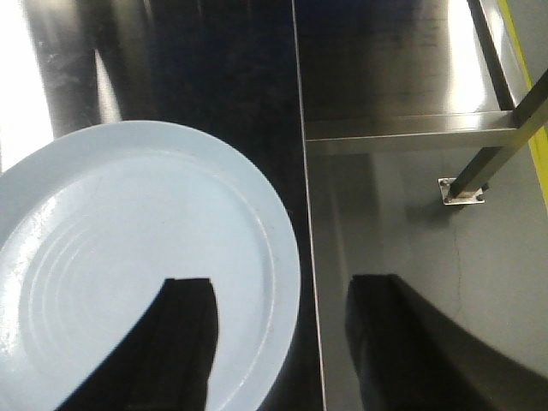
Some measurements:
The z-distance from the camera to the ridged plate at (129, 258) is 9.4 inches.
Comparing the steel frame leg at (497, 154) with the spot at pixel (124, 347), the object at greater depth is the steel frame leg at (497, 154).
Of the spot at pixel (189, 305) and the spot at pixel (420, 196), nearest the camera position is the spot at pixel (189, 305).
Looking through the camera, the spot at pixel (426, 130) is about 28.8 inches away.
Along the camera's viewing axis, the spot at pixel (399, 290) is 4.0 inches out.
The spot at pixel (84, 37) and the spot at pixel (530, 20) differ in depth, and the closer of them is the spot at pixel (84, 37).
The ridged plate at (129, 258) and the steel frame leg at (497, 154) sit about 30.1 inches from each other.
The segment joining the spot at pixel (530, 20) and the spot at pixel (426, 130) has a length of 35.2 inches.
